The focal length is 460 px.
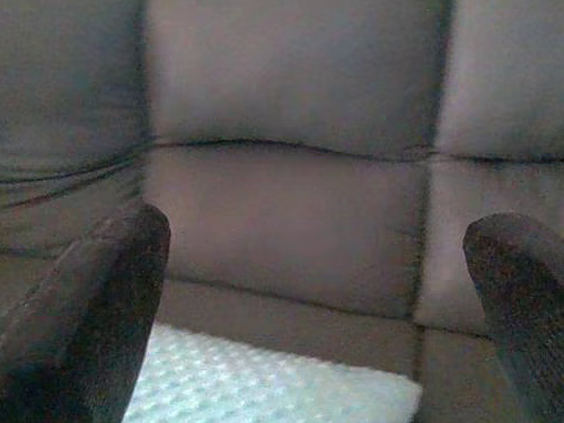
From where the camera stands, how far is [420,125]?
2.318ft

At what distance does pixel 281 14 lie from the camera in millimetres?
695

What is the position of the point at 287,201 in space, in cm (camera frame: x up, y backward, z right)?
(1.7, -77.1, 0.9)

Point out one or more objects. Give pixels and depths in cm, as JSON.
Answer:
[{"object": "pillow", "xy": [261, 417], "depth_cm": 44.1}]

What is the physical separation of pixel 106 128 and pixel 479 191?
2.195 ft

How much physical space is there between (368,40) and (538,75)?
239mm

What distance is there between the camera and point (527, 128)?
0.648 m

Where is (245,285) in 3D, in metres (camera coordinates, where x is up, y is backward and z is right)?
(-0.128, -0.793, -0.063)

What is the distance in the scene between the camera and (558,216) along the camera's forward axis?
0.656 m

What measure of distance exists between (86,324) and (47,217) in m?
0.932

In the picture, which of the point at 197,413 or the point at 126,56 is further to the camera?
the point at 126,56

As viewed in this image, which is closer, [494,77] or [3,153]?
[494,77]

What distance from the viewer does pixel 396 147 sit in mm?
726

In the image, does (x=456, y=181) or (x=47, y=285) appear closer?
(x=47, y=285)

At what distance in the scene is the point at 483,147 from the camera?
681 millimetres

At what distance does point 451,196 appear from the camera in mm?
705

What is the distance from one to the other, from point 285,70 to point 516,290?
2.198 feet

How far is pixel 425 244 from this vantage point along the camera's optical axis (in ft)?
2.394
